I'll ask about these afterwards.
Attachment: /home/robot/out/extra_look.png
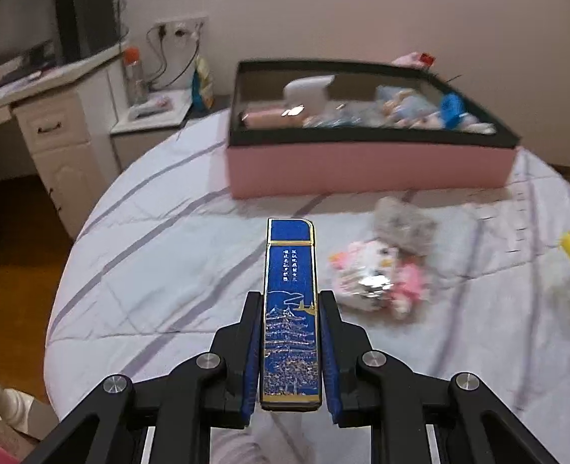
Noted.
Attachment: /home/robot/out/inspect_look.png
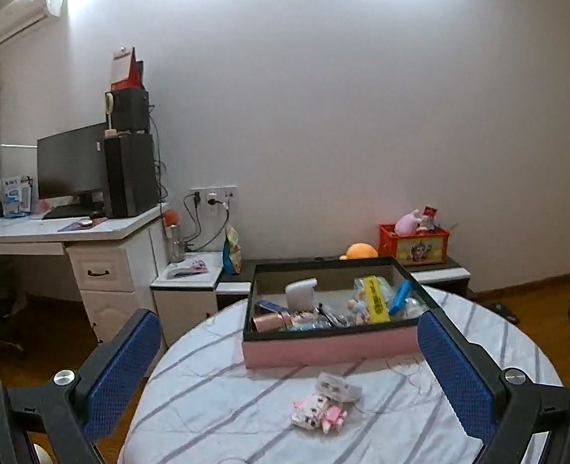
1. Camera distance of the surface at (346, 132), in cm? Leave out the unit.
147.8
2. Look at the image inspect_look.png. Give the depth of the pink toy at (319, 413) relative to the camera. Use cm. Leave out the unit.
28.1
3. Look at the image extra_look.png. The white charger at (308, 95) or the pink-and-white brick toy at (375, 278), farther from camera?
white charger
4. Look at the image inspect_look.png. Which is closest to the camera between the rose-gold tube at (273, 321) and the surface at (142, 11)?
rose-gold tube at (273, 321)
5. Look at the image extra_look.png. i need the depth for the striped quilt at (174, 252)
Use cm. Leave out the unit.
19.7
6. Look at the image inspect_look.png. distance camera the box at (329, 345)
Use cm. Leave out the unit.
38.3
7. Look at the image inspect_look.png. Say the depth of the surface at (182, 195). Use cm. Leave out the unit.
156.4
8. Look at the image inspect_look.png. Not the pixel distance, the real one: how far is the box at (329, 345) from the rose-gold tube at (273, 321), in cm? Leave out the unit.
8.8
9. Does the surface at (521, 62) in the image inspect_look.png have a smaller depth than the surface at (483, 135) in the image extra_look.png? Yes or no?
No
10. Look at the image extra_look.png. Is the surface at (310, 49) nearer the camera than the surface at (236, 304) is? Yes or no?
No
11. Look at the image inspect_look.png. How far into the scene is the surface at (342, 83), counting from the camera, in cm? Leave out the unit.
140.9
